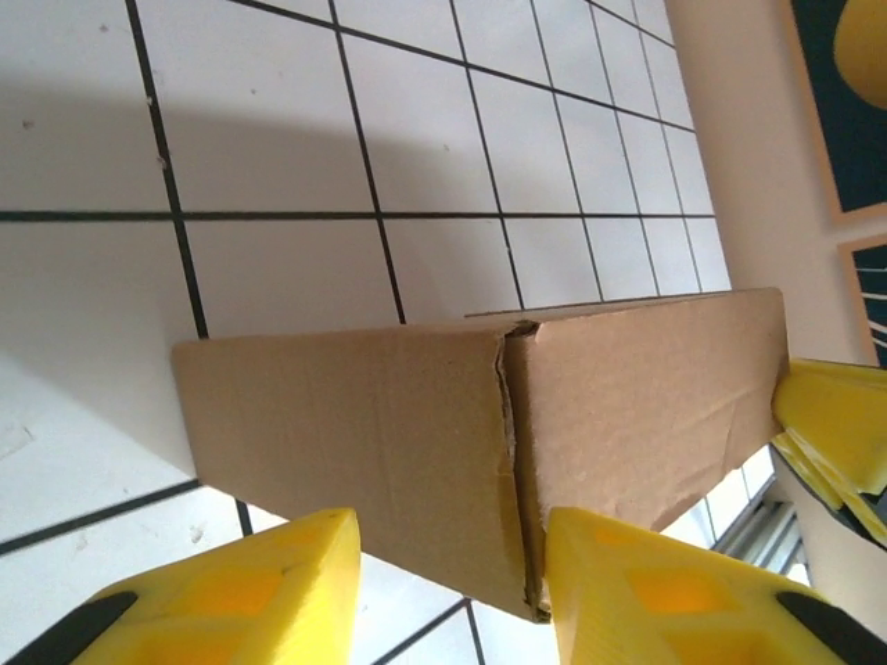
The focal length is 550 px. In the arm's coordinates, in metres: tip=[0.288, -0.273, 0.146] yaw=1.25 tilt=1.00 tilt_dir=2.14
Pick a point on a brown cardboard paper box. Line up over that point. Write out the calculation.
Brown cardboard paper box: at (453, 430)
Going straight down, the gripper lands at: (170, 503)
Offset right in the image ≈ 0.003 m
Offset up in the image ≈ 0.018 m
Image right, in the arm's axes = (cos(yaw), sin(yaw)) = (cos(1.25), sin(1.25)) = (0.315, 0.949)
Image up, in the arm's axes = (-sin(yaw), cos(yaw)) = (-0.949, 0.315)
Move = offset right * image right + offset up * image up = 0.003 * (0.315, 0.949) + 0.018 * (-0.949, 0.315) = (-0.016, 0.009) m
New position = tip + move = (0.288, -0.273) + (-0.016, 0.009) = (0.272, -0.264) m
Distance to move = sqrt((-0.016)^2 + 0.009^2) = 0.018 m
Lined up already (within 0.02 m)? 0.018 < 0.02, so yes
